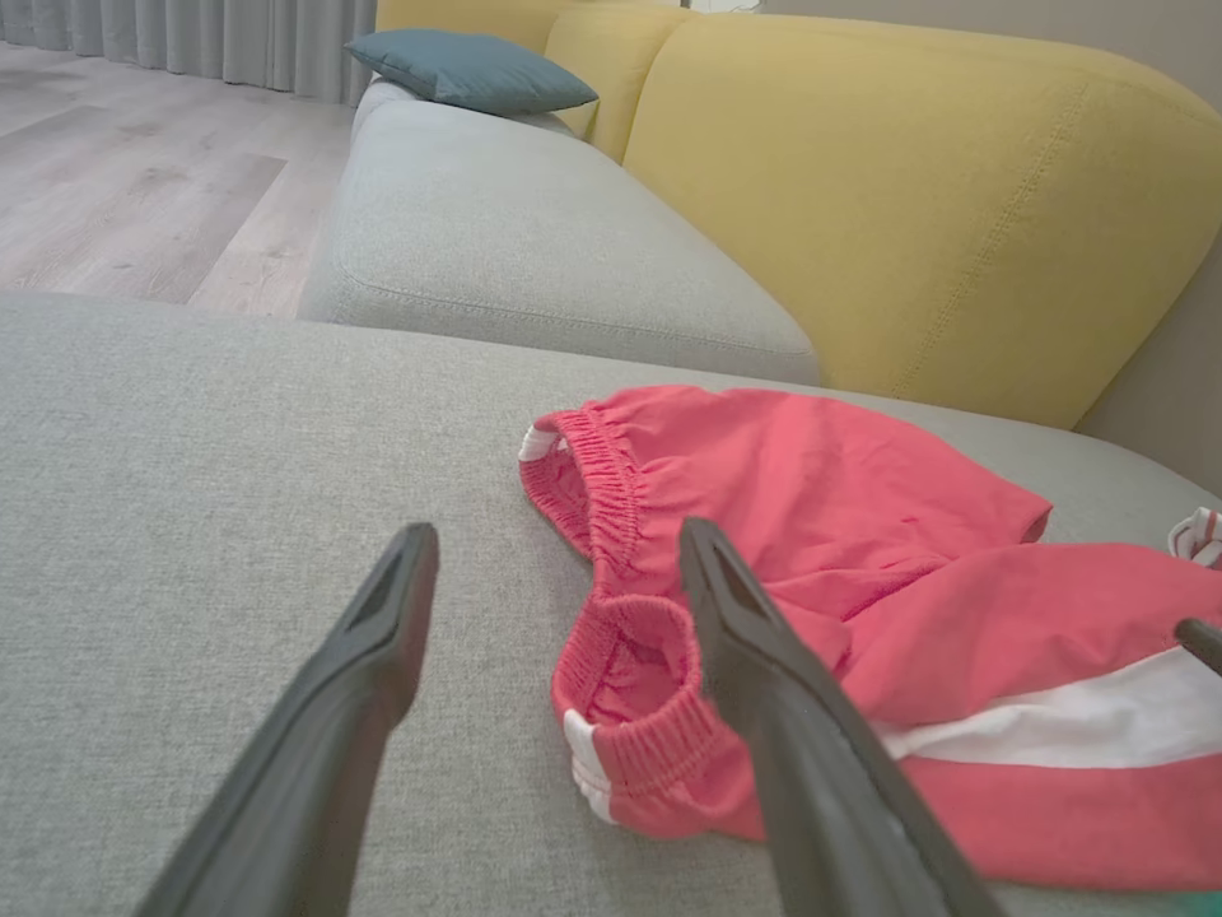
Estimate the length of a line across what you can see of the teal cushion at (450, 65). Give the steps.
Real size ≈ 65.4 cm
Endpoints: (349, 44), (597, 97)
Size in the image = √((597 - 349)² + (97 - 44)²) = 254 px
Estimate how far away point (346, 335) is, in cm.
39.4
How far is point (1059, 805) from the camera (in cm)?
20.1
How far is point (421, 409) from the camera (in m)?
0.32
